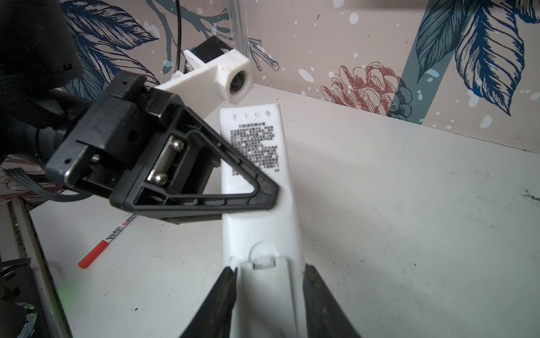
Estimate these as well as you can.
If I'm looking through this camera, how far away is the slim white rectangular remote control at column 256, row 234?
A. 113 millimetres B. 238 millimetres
A. 113 millimetres

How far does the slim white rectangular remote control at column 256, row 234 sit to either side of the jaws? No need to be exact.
6 millimetres to the left.

